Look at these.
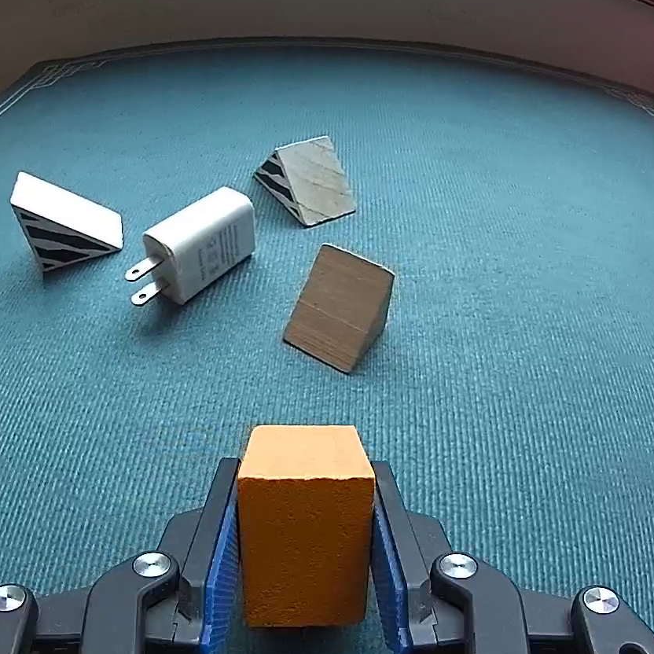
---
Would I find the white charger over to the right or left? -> left
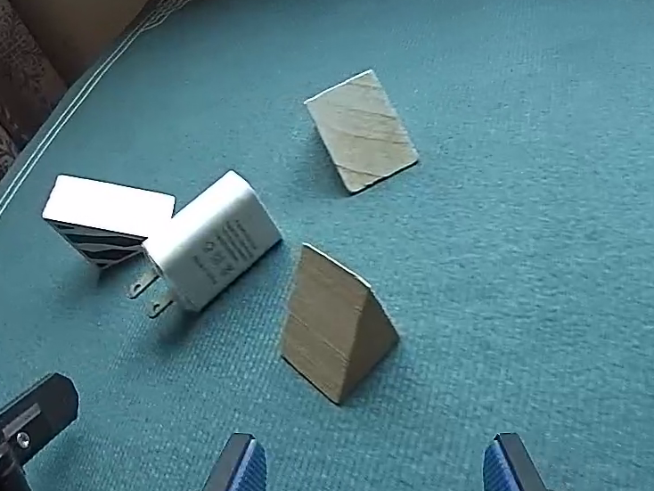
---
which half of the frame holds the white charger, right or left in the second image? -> left
